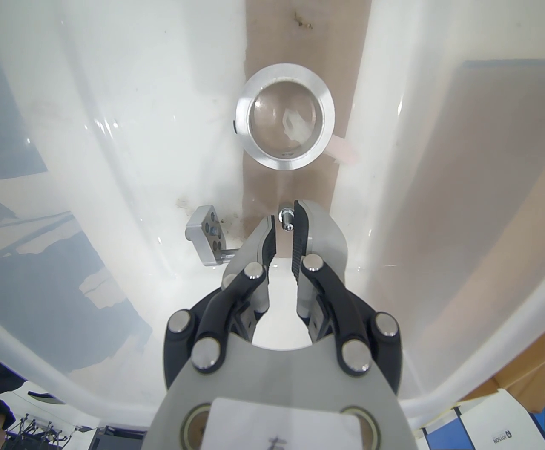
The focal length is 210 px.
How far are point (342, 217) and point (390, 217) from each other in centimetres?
3.5

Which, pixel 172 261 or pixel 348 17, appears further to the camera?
pixel 172 261

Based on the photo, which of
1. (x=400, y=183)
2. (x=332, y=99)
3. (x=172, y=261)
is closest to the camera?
(x=332, y=99)

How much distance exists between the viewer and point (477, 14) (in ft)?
0.285

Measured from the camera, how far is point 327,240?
0.102 m

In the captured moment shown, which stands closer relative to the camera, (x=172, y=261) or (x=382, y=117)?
(x=382, y=117)

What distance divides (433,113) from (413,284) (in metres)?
0.103

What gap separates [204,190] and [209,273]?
0.078m

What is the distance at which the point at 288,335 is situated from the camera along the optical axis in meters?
0.235

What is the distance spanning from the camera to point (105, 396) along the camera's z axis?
0.333 ft

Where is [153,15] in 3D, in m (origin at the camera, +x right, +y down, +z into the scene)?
(-0.058, -0.090, 0.083)

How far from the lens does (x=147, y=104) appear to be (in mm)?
102

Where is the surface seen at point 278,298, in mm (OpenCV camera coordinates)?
(-2, 79, 195)

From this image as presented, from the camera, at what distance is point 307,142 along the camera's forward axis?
115 millimetres

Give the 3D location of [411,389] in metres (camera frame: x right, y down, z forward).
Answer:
(0.074, 0.099, 0.110)

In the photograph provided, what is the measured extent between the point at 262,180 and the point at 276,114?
39mm

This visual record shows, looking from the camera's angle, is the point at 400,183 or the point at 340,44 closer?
the point at 340,44

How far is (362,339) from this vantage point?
6.2cm

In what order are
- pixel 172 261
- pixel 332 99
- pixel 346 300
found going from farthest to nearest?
pixel 172 261, pixel 332 99, pixel 346 300

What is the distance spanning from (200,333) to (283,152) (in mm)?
96

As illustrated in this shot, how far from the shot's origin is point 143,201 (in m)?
0.132

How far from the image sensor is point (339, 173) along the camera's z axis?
0.130 meters

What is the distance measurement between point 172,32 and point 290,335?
275 mm
